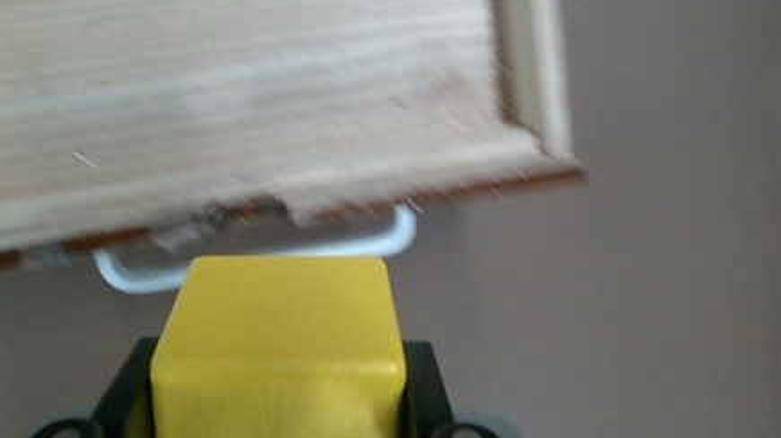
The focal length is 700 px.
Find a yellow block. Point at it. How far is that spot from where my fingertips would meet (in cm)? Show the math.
Where the fingertips would meet: pixel (289, 379), depth ≈ 16.4 cm
Yellow block: pixel (280, 365), depth ≈ 13.2 cm
Ahead = object depth - fingertip depth = 13.2 - 16.4 = -3.2 cm
Right of the fingertips ≈ 0.1 cm
Down from the fingertips ≈ -1.4 cm
Total distance = sqrt(ahead^2 + right^2 + down^2) = sqrt((-3.2)^2 + 0.1^2 + (-1.4)^2) = 3.5 cm
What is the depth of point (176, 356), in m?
0.14
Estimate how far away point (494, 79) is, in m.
0.38
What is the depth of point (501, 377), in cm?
51.5
